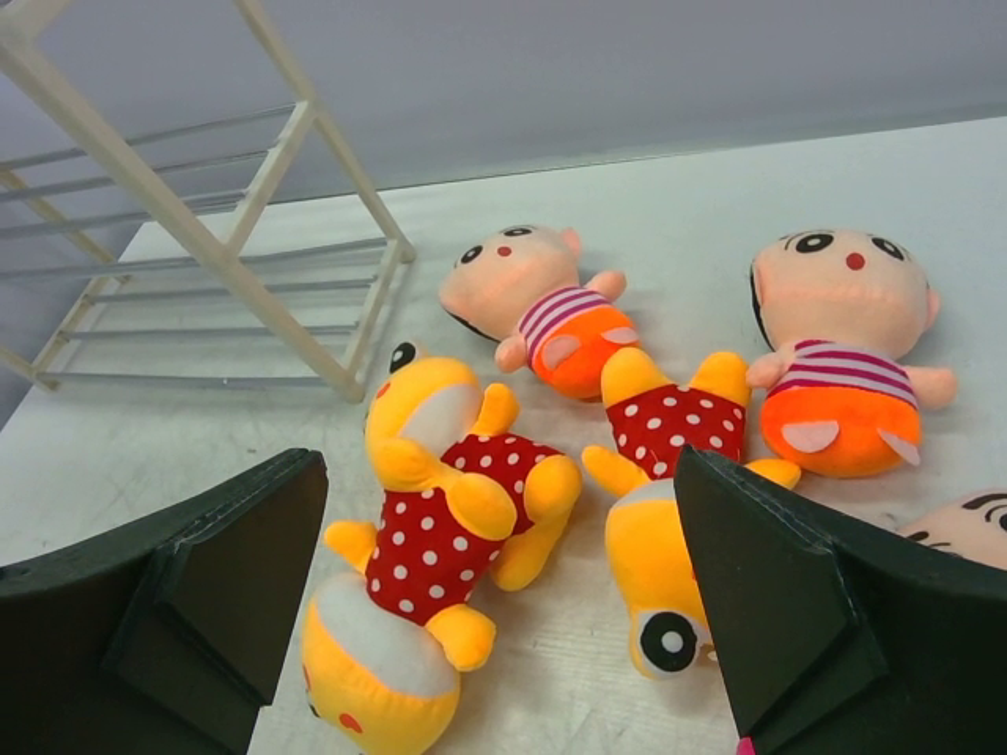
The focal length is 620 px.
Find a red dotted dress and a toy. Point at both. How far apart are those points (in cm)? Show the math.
Red dotted dress: pixel (666, 417), depth ≈ 39.1 cm
Toy: pixel (844, 302), depth ≈ 37.6 cm
Offset in the image plane ≈ 12.7 cm
Depth offset = 39.1 - 37.6 = 1.5 cm
Total distance = √(offset in the image plane² + depth offset²) = √(12.7² + 1.5²) = 12.8 cm
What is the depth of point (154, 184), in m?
0.375
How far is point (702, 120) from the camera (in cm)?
62.7
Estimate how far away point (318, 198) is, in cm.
78.2
